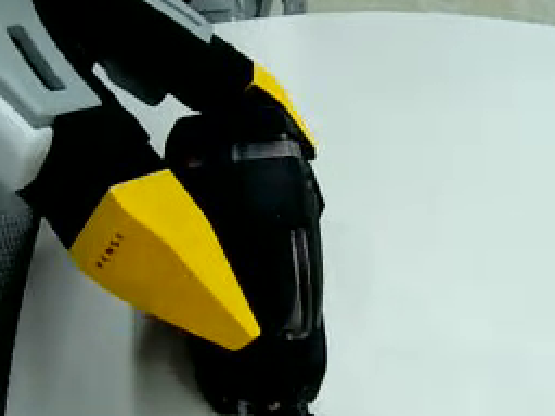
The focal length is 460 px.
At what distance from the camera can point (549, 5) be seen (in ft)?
9.63

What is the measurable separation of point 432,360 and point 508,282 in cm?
6.0

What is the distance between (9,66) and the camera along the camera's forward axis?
9.5 cm

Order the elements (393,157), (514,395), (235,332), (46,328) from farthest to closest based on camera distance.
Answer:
(393,157) → (46,328) → (514,395) → (235,332)

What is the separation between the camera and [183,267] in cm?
10.4

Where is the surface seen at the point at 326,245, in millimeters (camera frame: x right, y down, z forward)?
(23, 18, 217)

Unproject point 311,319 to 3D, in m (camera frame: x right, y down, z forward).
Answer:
(0.010, 0.032, 0.129)

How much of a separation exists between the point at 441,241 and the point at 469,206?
3.5 centimetres

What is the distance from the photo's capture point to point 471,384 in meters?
0.16

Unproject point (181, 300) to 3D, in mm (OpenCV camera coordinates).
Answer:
(-24, 22, 108)

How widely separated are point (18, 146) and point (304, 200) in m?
0.07

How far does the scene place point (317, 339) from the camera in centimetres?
13.9

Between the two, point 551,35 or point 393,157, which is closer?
point 393,157

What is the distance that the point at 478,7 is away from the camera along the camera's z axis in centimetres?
269.0

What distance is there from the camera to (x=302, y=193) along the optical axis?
0.12 metres

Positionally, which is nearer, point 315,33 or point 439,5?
point 315,33

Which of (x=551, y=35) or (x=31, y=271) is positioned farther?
(x=551, y=35)

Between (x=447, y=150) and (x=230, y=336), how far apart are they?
21.1 centimetres

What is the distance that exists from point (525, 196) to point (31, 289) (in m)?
0.28

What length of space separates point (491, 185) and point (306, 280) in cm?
17.5

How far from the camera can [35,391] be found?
0.533ft

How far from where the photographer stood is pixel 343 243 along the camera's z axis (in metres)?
0.22

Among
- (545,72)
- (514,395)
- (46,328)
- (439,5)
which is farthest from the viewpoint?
(439,5)
